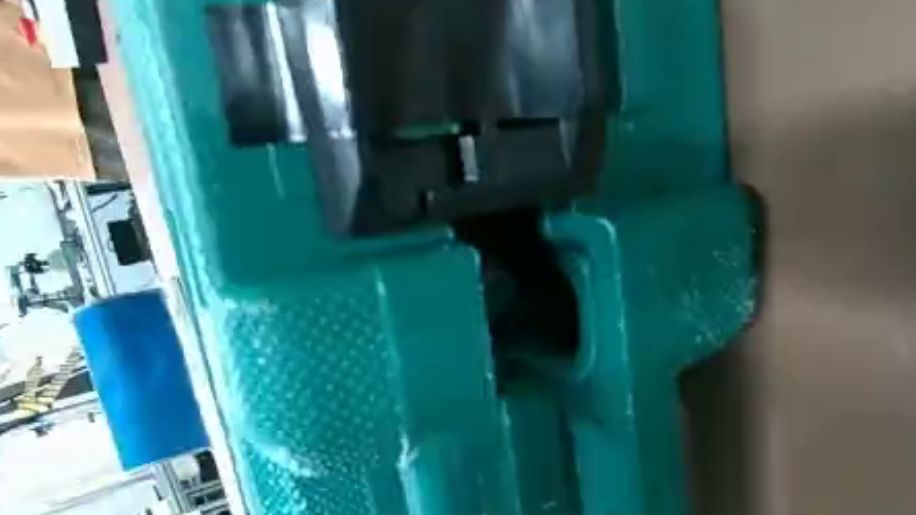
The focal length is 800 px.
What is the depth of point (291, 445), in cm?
11.5
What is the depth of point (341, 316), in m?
0.113
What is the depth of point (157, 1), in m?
0.103
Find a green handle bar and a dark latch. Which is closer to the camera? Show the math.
Green handle bar: at (496, 491), depth ≈ 12.9 cm
Dark latch: at (426, 56), depth ≈ 10.6 cm
Depths: 10.6 < 12.9
Closer to the camera: dark latch
